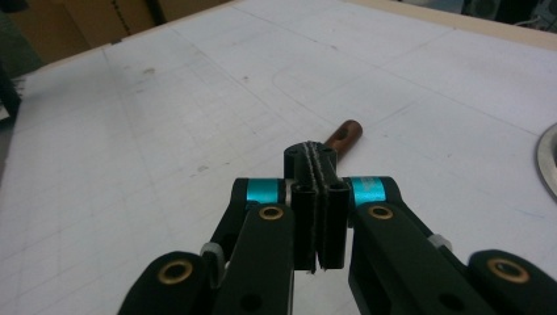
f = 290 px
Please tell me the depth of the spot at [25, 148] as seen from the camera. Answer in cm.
about 30.3 centimetres

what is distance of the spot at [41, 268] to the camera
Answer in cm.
about 18.8 centimetres

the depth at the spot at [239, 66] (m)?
about 0.362 metres

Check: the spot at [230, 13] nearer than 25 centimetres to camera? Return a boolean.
false

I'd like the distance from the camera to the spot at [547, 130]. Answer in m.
about 0.206 metres

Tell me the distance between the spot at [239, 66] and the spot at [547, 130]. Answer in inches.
about 12.0 inches

